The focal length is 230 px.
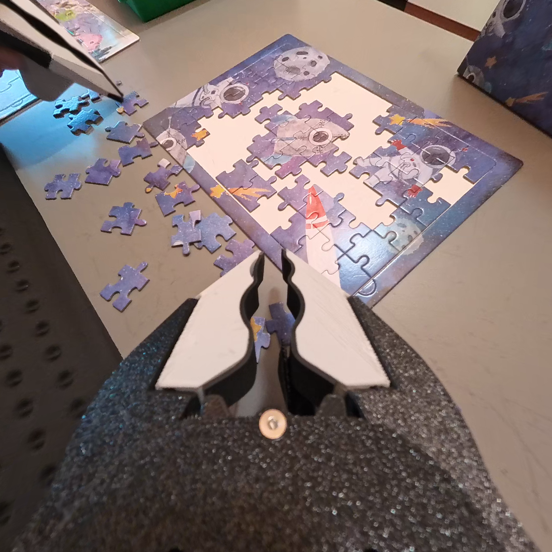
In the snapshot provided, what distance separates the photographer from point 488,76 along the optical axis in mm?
219

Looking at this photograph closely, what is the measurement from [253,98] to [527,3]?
0.769 ft

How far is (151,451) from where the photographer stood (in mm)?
47

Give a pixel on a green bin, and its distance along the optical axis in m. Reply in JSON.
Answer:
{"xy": [155, 9], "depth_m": 0.323}

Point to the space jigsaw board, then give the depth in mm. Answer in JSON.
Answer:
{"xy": [490, 167], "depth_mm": 196}

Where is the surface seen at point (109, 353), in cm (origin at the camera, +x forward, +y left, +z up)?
(16.3, 11.7, -5.5)

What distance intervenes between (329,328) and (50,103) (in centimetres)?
42.4

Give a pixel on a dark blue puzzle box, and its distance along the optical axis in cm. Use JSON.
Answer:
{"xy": [513, 74], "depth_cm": 20.4}

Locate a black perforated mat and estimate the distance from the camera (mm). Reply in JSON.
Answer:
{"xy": [36, 298], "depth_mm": 170}

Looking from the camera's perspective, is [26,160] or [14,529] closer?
[14,529]

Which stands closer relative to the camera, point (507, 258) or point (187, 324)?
point (187, 324)

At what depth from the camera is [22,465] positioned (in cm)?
12.8

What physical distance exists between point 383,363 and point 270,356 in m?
0.10

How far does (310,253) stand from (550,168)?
21.1 centimetres

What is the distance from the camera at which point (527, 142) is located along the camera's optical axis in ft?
0.66

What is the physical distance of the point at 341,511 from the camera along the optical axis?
40mm

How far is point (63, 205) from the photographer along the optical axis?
22.5 cm

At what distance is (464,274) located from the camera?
0.17 meters

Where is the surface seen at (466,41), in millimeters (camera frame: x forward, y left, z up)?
(255, -210, 258)

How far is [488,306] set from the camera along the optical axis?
0.16m

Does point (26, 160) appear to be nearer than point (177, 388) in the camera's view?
No
